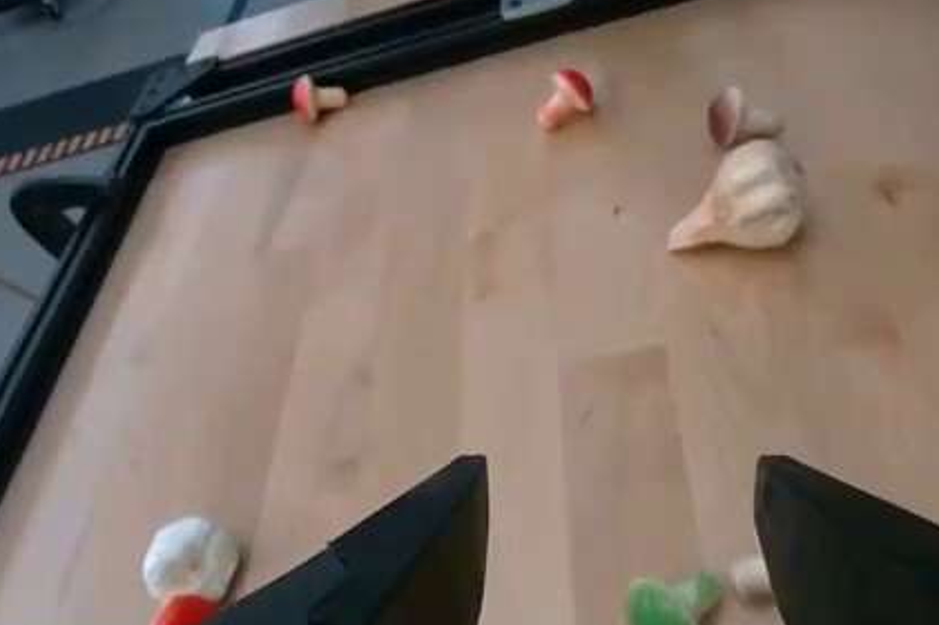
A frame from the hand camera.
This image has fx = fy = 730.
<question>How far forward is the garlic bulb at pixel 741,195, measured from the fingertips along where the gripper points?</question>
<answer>22.3 cm.</answer>
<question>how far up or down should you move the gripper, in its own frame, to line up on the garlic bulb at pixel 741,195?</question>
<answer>2.1 cm up.</answer>
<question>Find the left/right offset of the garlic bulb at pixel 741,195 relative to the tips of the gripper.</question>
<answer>6.6 cm to the right.</answer>
